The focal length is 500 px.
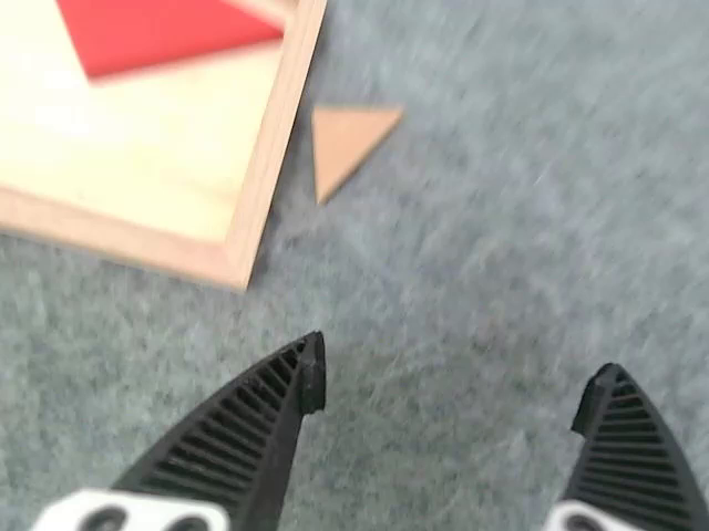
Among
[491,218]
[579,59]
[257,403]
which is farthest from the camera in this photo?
[579,59]

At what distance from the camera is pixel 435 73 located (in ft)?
0.686

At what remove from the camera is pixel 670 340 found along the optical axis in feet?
0.692

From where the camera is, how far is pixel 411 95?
203 mm

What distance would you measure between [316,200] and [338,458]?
8.9 centimetres

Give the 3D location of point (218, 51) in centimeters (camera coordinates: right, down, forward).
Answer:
(-5.3, -7.7, 18.0)

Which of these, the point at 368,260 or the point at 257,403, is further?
the point at 368,260

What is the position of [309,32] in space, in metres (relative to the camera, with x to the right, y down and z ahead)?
(-0.021, -0.087, 0.187)

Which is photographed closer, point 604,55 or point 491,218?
point 491,218

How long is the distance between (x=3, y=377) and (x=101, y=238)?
0.047 metres

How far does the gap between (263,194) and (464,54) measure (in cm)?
11.3

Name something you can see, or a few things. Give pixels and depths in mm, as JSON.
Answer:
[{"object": "small tan triangle", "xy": [349, 138], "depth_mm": 183}]

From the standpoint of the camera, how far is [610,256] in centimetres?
21.2

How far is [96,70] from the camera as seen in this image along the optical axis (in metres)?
0.163

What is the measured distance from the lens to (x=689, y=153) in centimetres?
24.0

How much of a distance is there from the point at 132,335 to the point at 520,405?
135 mm

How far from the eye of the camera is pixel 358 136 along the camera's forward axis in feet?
0.606

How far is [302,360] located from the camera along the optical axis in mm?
116
